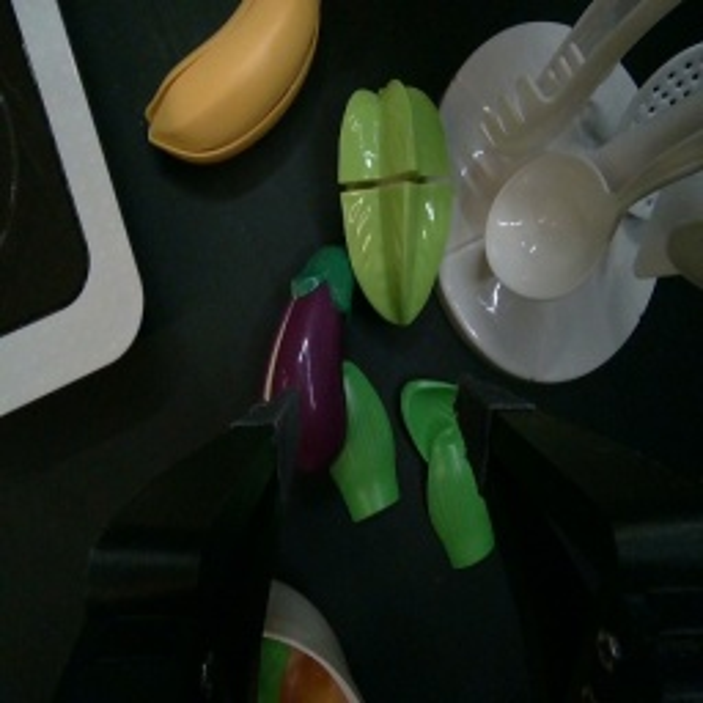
Checking: how far is the starfruit at (394, 193) from my camera right now, in inches? Leave out the unit.
6.9
At what distance from the camera does the point at (210, 383) appear, in inches? Leave out the unit.
7.8
How far does the camera sit from the eggplant at (308, 372), in inches? Leave out the unit.
7.0
The point at (388, 188) or the point at (432, 306), which one's closer?
point at (388, 188)
Distance between the eggplant at (308, 372) and the starfruit at (394, 193) please
Report lengths in inches. Leave out the unit.
2.6
What distance separates the point at (503, 229) from the camera, in inches? Leave out the unit.
7.4
